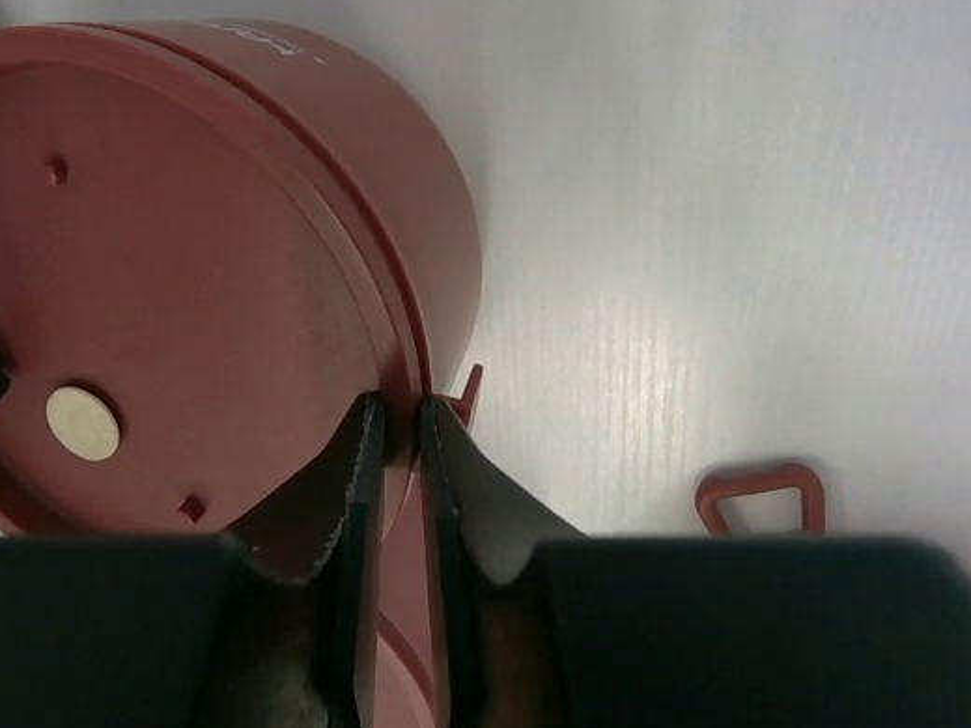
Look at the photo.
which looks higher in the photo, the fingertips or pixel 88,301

pixel 88,301

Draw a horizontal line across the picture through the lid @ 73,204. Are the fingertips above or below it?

below

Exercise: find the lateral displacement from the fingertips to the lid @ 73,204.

7.0cm to the left

